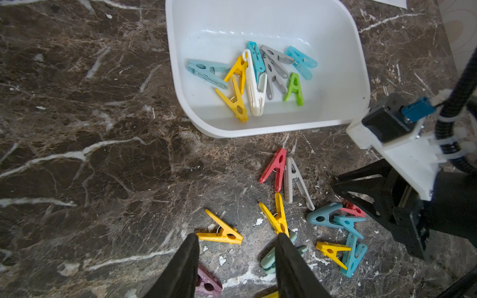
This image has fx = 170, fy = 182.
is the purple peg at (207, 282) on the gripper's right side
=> no
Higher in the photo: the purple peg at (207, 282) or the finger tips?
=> In the photo, the finger tips appear higher than the purple peg at (207, 282).
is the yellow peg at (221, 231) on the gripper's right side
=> no
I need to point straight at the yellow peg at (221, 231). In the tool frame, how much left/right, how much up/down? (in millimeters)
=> To line the gripper up with the yellow peg at (221, 231) in its own frame, it should move 17 millimeters to the left and 82 millimeters down.
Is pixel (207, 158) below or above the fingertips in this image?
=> In the image, pixel (207, 158) is above the fingertips.
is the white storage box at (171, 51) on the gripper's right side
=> no
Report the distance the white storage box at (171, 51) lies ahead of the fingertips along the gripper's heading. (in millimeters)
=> That'd be 105 millimeters.
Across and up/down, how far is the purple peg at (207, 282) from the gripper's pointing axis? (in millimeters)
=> The alignment correction needed for the purple peg at (207, 282) in the gripper's frame is 31 millimeters to the left and 118 millimeters down.
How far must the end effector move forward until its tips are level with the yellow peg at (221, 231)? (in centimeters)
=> Close to 7.2 centimeters.
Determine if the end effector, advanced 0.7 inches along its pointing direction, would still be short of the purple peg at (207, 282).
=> yes
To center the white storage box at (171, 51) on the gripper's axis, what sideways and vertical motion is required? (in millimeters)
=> It's 57 millimeters to the left and 93 millimeters up in the gripper's frame.
